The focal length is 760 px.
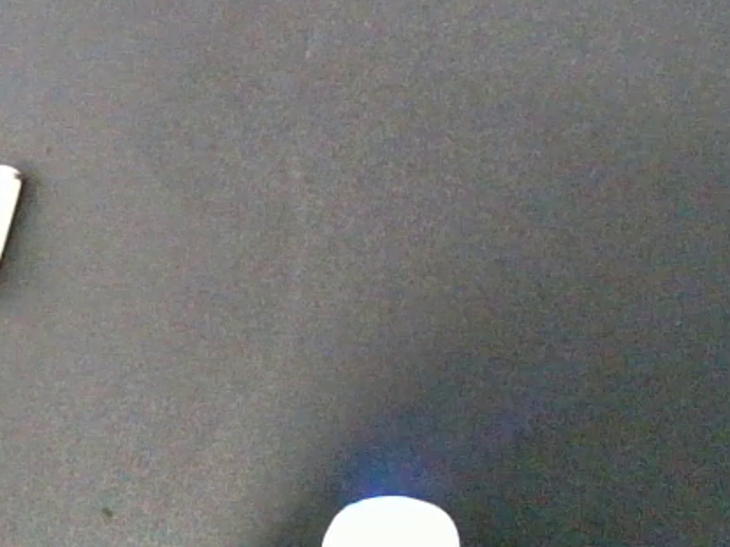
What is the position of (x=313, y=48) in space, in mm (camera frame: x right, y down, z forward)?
(-9, -38, 130)

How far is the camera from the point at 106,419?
0.440 feet

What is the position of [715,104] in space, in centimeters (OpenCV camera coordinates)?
(4.8, -2.3, 11.2)

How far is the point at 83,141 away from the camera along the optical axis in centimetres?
14.2

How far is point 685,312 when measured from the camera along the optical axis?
0.361 ft

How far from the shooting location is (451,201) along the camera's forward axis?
0.121 m

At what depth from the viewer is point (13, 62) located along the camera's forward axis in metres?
0.149

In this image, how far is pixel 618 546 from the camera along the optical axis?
0.109 metres

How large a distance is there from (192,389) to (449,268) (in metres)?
0.049

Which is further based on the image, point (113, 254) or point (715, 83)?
point (113, 254)

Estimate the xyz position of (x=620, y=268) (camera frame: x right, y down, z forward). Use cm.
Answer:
(3.6, -0.1, 11.3)

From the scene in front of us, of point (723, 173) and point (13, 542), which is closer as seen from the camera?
point (723, 173)

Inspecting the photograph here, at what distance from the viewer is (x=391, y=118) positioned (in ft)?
0.410

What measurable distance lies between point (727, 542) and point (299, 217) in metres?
0.078

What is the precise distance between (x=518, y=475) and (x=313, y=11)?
82mm

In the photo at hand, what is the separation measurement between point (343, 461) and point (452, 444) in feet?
0.058

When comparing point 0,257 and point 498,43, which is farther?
point 0,257

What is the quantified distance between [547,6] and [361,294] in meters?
0.052

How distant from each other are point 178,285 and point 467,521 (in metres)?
0.062

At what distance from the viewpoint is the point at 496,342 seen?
0.117m

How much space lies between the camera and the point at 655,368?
0.110 m
